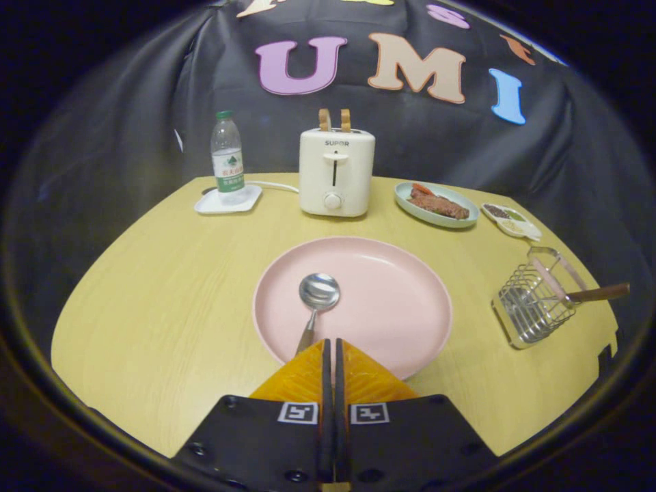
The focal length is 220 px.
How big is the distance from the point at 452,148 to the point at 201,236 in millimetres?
815

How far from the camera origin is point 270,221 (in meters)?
0.397

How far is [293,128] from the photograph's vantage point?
0.653 metres

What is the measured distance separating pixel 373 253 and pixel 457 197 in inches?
14.78

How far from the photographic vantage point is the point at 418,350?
184mm

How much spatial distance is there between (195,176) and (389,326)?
2.771 feet

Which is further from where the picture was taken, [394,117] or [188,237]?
[394,117]

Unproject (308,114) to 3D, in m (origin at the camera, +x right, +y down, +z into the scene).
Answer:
(-0.071, -0.502, 0.622)

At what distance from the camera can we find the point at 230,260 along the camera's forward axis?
30.4 centimetres

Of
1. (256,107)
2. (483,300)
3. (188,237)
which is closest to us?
(483,300)

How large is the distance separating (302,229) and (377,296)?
0.192m

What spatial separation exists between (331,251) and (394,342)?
0.158m

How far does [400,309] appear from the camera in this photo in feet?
0.770

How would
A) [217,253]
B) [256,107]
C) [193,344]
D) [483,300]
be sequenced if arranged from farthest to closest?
[256,107] > [217,253] > [483,300] > [193,344]

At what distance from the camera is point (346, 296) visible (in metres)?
0.250

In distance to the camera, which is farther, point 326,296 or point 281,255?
point 281,255

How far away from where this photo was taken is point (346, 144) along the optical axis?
0.318 metres

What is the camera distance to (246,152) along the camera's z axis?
2.315 ft

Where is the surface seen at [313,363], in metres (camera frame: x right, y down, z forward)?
(-0.009, 0.075, 0.109)

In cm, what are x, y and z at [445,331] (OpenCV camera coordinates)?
(11.5, 9.6, 18.3)

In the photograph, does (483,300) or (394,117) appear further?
(394,117)

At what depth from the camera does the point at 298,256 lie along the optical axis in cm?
27.9

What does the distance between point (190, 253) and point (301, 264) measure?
189 mm
